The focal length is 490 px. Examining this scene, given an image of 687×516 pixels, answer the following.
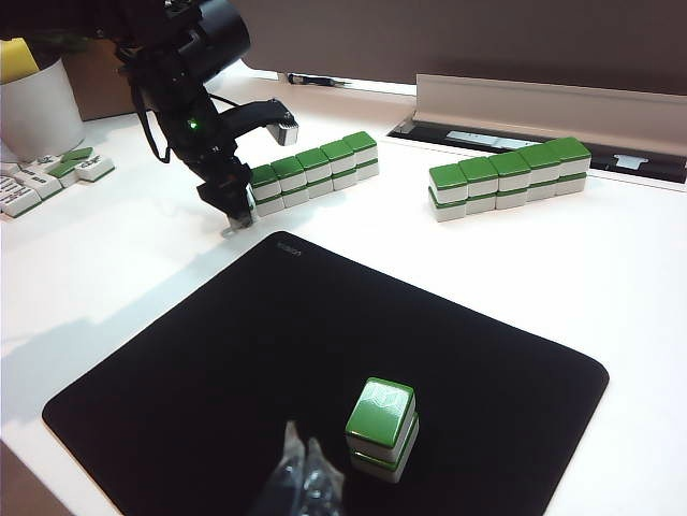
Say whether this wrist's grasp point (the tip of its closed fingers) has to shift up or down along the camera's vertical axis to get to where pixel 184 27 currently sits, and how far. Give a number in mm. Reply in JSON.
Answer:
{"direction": "up", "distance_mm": 243}

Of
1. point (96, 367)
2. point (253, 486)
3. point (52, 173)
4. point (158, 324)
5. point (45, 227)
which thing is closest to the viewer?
point (253, 486)

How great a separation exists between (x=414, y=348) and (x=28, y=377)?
34.9 cm

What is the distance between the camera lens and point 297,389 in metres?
0.386

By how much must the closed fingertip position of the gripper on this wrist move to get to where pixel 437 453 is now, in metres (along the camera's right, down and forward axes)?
(0.068, 0.095, 0.234)

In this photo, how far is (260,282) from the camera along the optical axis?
0.495 meters

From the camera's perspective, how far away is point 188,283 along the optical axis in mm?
517

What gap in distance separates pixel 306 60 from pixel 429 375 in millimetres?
684

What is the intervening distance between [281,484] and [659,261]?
0.463m

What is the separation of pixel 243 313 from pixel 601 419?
307 millimetres

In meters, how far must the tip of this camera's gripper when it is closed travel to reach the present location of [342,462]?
0.259

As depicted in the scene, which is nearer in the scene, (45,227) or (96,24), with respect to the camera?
(96,24)

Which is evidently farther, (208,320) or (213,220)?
(213,220)

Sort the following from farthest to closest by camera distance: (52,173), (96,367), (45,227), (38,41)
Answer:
(38,41)
(52,173)
(45,227)
(96,367)

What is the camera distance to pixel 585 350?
38.1 cm

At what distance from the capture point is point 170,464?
1.151ft

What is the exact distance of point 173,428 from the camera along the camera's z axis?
374mm

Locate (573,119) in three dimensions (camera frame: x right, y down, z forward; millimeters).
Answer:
(290, -177, 635)

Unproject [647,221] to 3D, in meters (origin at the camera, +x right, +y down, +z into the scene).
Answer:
(0.295, -0.034, 0.485)

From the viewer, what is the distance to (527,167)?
0.513 meters

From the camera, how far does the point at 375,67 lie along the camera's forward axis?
0.806m

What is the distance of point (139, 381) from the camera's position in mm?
417

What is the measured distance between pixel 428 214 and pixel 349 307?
0.165 meters

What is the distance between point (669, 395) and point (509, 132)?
428mm

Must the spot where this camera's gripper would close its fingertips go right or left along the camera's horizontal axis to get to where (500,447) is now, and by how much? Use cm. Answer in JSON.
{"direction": "right", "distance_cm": 11.0}

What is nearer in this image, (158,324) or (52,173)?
(158,324)

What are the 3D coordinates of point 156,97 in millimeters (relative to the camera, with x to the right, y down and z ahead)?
(-179, -148, 455)
